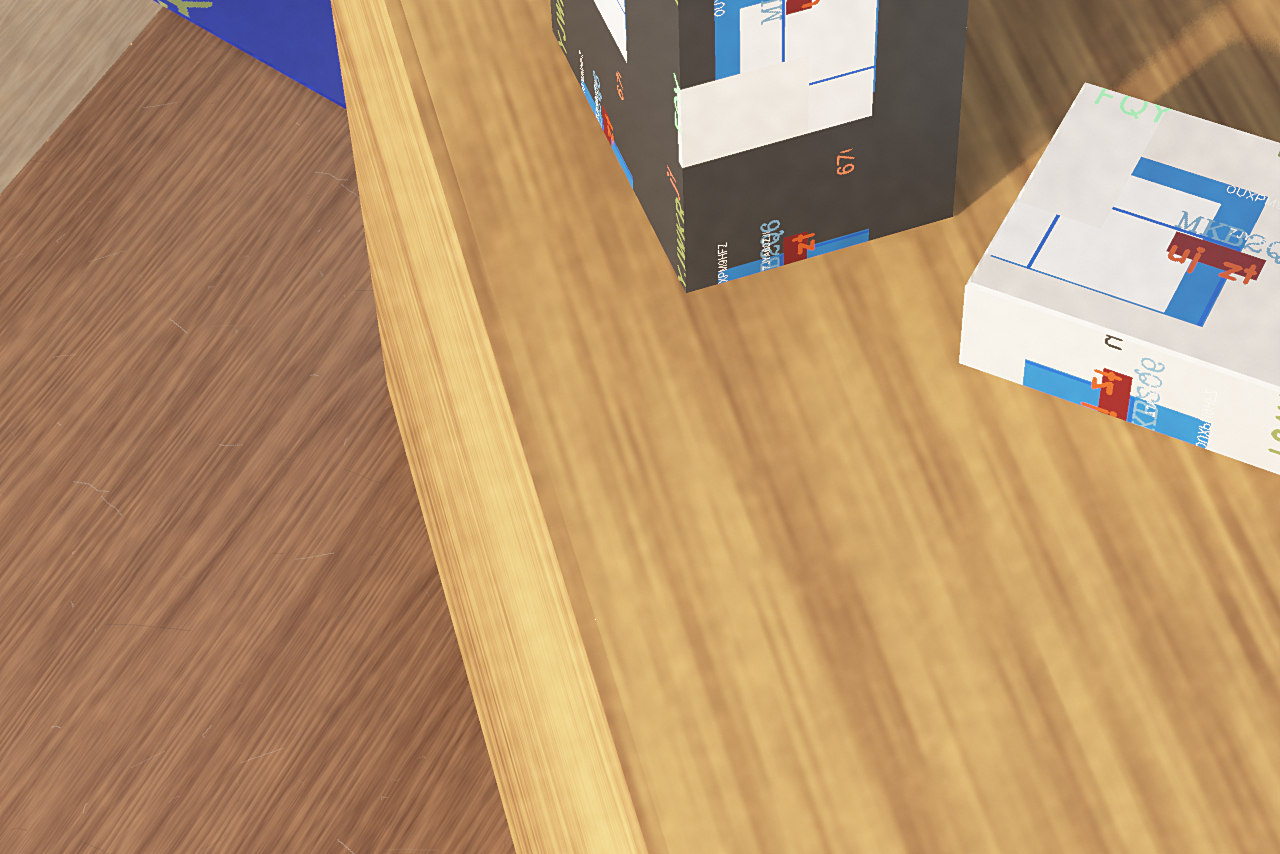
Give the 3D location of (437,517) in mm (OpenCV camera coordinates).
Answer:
(-66, 30, 958)

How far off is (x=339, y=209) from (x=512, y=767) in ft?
1.061

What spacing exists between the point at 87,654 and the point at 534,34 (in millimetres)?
356

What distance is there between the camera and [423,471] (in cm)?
97.7

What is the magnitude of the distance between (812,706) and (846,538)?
0.044 metres

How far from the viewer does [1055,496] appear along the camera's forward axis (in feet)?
2.064

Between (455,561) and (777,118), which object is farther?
(455,561)

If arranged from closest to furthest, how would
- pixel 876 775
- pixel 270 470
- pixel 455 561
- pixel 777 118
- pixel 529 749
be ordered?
pixel 876 775 < pixel 777 118 < pixel 529 749 < pixel 455 561 < pixel 270 470

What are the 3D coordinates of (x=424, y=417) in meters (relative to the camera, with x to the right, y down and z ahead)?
(-0.068, -0.003, 0.918)

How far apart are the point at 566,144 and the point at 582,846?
0.557 ft

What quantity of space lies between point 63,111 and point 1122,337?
125.9 cm

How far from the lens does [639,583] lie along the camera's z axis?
617 millimetres

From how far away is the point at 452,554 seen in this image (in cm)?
92.7

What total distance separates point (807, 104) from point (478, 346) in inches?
4.16

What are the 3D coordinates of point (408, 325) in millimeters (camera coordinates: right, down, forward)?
(-71, -31, 900)

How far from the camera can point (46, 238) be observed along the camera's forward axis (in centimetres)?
112.1

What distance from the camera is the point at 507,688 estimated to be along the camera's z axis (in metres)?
0.828

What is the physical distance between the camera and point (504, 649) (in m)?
0.809

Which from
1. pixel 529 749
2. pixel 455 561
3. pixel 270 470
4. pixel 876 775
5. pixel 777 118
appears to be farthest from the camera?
pixel 270 470

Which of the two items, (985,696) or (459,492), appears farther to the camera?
(459,492)

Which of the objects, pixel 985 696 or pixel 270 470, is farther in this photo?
pixel 270 470

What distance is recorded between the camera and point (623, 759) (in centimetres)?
58.9

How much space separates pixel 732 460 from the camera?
0.638 metres
